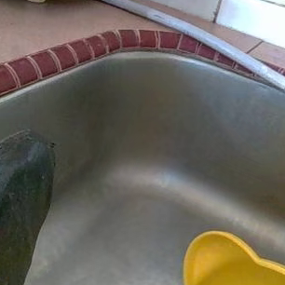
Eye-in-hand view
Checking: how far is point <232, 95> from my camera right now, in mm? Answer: Looks like 317mm.
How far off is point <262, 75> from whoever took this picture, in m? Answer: Roughly 0.303m.
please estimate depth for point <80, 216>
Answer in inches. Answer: Point <80, 216> sits about 13.0in away.
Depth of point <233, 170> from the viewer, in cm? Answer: Around 34.4cm.
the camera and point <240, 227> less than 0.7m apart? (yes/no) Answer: yes
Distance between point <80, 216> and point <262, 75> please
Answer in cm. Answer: roughly 19.8cm
